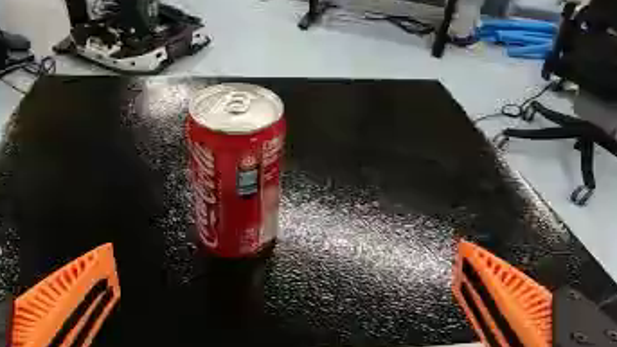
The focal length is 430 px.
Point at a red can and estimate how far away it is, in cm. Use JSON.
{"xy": [234, 128], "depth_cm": 23.3}
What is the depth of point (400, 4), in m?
3.019
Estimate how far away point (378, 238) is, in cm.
31.8
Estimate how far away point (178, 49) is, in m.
2.264
